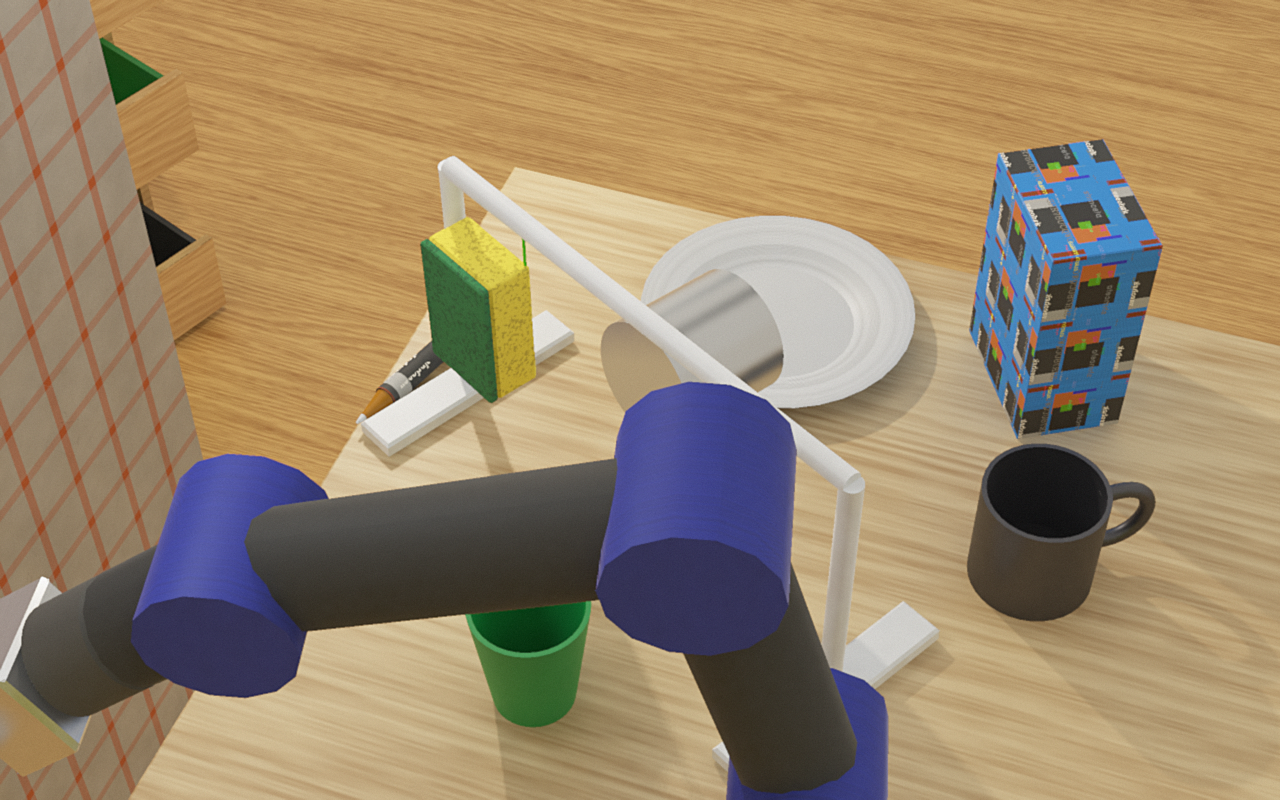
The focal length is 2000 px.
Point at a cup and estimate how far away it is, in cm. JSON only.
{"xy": [535, 675], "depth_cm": 112.2}
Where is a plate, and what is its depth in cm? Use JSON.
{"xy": [809, 298], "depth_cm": 141.3}
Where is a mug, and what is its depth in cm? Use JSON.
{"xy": [1051, 510], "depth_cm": 125.8}
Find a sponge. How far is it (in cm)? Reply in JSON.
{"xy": [479, 309], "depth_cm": 120.2}
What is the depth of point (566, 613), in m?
1.167
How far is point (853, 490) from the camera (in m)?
1.040
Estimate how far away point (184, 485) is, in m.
0.956
